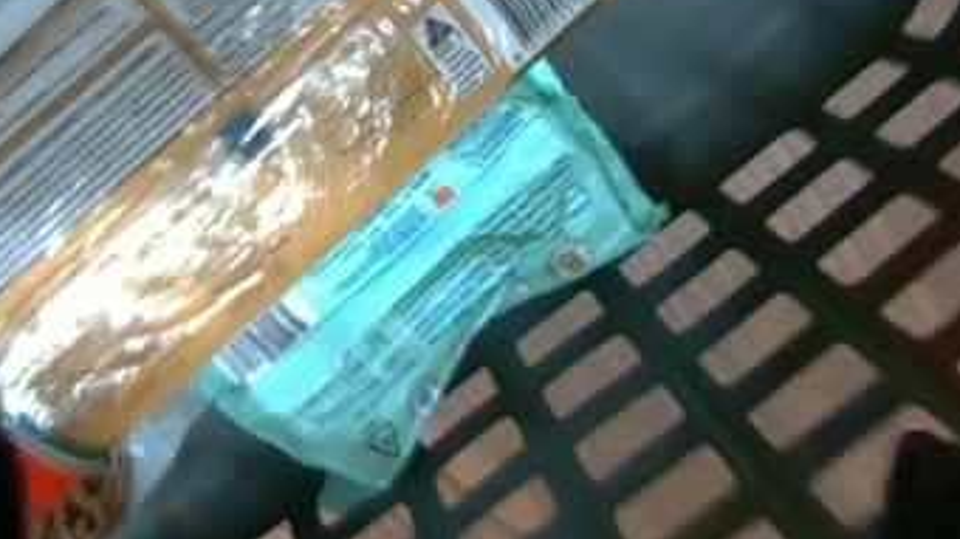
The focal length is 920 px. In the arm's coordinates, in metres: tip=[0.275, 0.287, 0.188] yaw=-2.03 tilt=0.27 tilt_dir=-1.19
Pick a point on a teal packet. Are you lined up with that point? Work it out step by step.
Teal packet: pixel (523, 210)
Going straight down, the gripper lands at: (343, 166)
Offset right in the picture ~ 0.049 m
Offset up in the picture ~ -0.019 m
Picture right, in the arm's axes = (cos(yaw), sin(yaw)) = (cos(-2.03), sin(-2.03)) = (-0.443, -0.896)
Picture up, in the arm's axes = (-sin(yaw), cos(yaw)) = (0.896, -0.443)
Move = offset right * picture right + offset up * picture up = 0.049 * (-0.443, -0.896) + (-0.019) * (0.896, -0.443) = (-0.039, -0.035) m
New position = tip + move = (0.275, 0.287) + (-0.039, -0.035) = (0.236, 0.252) m
Length of the move = sqrt((-0.039)**2 + (-0.035)**2) = 0.052 m
Lined up (within 0.02 m)? 0.052 >= 0.02, so no
